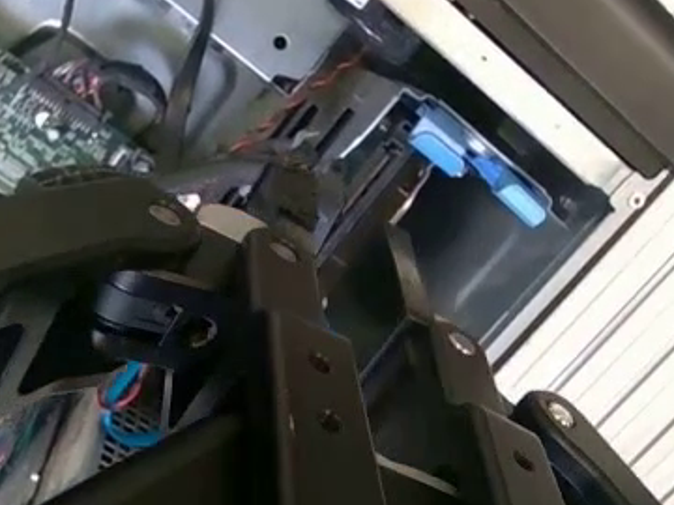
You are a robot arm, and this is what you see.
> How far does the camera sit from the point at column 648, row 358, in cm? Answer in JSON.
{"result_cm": 43.7}
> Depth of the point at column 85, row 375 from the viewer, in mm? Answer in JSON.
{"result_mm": 101}
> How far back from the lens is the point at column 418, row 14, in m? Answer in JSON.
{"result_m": 0.184}
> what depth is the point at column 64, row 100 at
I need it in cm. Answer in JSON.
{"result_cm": 31.4}
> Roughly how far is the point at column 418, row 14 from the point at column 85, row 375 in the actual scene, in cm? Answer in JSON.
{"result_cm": 12.5}
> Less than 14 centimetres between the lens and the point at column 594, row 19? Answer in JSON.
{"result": false}
